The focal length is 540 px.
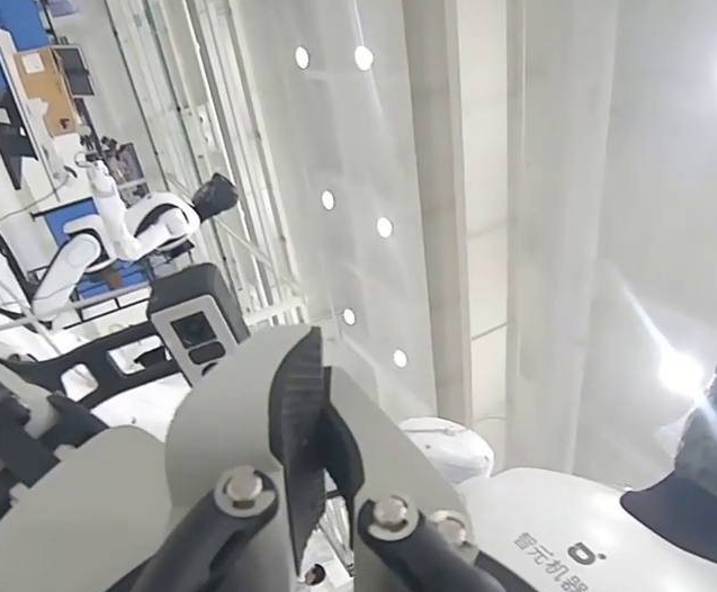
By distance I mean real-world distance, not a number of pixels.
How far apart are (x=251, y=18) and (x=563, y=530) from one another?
7278mm

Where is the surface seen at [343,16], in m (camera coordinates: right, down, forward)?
(-0.175, -3.045, 6.277)

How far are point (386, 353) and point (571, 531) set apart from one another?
6.995 meters

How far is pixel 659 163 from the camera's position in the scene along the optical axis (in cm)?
462.8

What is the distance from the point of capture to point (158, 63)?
251.58 inches

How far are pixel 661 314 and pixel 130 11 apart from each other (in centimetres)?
629.8

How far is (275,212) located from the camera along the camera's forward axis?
720.6cm

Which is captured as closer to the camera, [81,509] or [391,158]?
[81,509]

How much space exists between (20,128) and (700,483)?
7.916 ft

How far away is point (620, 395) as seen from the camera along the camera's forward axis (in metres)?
5.278

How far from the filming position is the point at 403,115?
238.87 inches

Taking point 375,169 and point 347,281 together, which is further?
point 347,281

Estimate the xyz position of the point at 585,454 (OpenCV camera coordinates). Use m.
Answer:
(2.450, 1.706, 5.759)

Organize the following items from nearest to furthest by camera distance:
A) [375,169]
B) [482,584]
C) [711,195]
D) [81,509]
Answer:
[482,584] → [81,509] → [711,195] → [375,169]

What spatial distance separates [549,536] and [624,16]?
5.258m

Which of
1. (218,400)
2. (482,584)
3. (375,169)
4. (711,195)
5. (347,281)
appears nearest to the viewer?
(482,584)

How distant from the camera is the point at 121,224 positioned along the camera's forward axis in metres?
2.472

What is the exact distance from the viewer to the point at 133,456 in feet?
0.515

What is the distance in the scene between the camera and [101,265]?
2.759 m

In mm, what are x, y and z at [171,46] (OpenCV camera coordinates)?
(-2150, -2854, 6378)

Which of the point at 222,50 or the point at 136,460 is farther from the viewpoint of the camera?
the point at 222,50

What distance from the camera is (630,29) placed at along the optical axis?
15.129ft

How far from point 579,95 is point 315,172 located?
331.3cm
